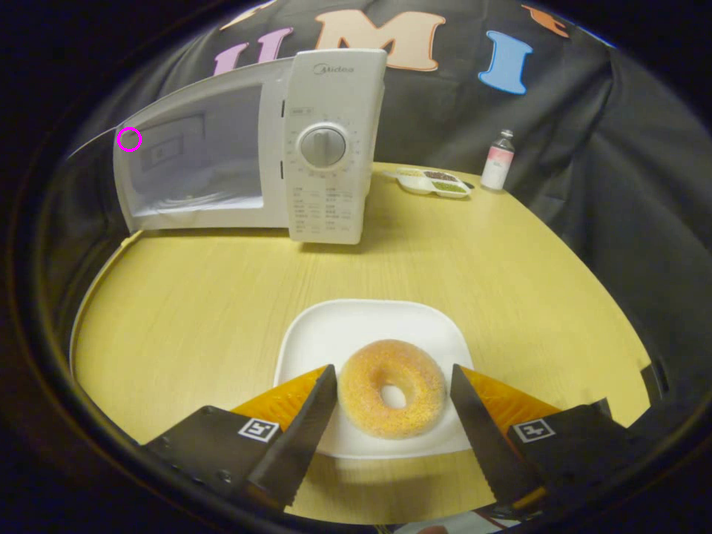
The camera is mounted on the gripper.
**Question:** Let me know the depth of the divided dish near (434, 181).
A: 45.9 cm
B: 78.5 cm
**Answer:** A

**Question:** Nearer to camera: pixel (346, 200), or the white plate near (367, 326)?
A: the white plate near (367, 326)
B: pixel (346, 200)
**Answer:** A

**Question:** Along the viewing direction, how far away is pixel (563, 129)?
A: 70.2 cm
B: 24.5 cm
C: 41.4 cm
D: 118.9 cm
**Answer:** C

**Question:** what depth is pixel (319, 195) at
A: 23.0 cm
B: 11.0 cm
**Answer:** A

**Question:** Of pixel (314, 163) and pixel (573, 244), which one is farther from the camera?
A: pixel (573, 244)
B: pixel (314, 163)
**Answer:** A

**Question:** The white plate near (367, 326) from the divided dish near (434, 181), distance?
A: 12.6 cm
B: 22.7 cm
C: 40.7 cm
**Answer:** C

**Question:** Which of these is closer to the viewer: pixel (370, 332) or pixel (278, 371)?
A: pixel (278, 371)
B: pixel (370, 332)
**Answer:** A

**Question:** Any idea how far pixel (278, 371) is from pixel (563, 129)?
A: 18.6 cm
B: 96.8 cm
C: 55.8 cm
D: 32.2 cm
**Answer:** B

